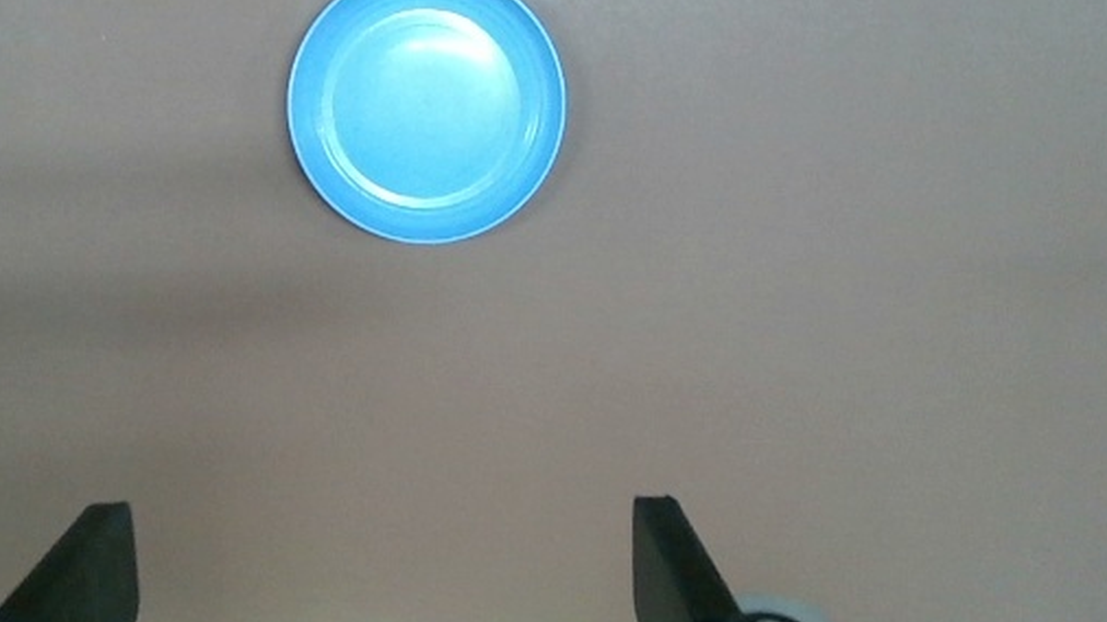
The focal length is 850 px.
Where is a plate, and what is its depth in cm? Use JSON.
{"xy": [427, 86], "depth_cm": 61.2}
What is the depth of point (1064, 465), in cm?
69.6
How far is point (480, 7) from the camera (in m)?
0.597
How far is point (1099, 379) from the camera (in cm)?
68.2
